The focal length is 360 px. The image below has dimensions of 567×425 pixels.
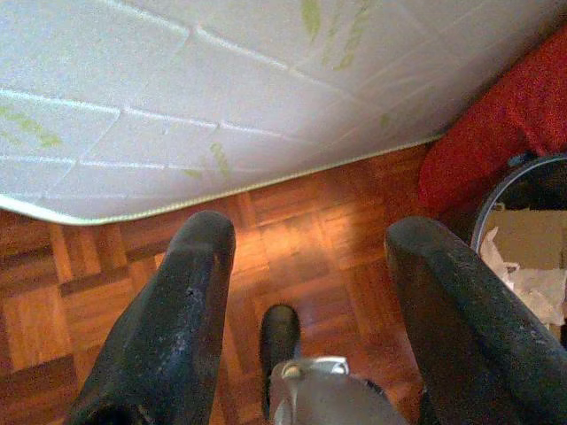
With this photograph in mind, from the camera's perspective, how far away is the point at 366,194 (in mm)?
710

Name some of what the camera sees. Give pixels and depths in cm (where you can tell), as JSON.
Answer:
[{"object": "parquet floor", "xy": [292, 231], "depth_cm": 69.3}, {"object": "bin", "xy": [523, 231]}]

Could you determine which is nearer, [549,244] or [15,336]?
[549,244]

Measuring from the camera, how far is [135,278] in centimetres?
66.0

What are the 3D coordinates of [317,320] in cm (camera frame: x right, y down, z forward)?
(6.6, 20.5, 66.6)

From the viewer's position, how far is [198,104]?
0.35m

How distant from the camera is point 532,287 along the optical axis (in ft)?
1.78

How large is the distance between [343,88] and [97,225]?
52.2 cm

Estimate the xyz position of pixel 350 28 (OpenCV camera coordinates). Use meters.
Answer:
(0.059, -0.155, 0.306)

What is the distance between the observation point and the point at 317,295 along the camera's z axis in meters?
0.67

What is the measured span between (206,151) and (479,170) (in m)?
0.40

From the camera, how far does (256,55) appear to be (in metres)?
0.30

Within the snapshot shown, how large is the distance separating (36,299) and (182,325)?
0.74m

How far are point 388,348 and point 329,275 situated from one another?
0.17m

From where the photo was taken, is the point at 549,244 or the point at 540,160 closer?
the point at 540,160

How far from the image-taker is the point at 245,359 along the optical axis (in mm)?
652

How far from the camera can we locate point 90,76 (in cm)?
26.7
